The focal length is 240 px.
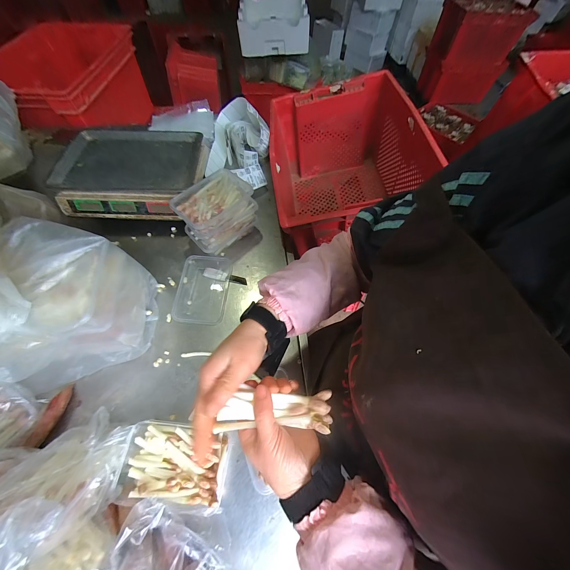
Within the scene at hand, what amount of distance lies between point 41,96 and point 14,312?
2.589 ft

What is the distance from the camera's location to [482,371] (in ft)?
0.507

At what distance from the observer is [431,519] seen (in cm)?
16.3

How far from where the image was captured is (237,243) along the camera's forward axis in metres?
0.640

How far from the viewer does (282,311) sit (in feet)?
0.995

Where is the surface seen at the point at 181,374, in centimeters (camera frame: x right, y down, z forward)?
(-20.6, 17.8, 48.3)

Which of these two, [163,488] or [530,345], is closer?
[530,345]

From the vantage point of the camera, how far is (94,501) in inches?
13.33

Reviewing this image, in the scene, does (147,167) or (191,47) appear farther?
(191,47)

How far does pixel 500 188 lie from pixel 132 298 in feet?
1.791

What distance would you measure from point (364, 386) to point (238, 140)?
29.92 inches

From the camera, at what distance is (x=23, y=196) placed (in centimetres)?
52.2

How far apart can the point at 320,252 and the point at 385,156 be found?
802mm

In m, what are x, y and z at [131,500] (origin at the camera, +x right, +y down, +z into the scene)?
(-0.227, 0.318, 0.361)

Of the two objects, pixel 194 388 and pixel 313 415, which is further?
pixel 194 388

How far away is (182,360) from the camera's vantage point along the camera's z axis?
0.495 meters

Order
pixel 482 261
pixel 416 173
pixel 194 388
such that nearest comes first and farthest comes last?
1. pixel 482 261
2. pixel 194 388
3. pixel 416 173

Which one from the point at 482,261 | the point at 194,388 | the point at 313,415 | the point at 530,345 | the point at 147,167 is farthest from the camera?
the point at 147,167

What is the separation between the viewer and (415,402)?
18.0 cm

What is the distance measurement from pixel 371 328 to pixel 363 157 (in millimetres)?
1029

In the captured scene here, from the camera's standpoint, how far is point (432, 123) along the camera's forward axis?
1.832 m

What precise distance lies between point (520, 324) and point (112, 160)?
0.799 metres

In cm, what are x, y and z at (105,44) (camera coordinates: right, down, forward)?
(-67.7, -90.6, 91.7)
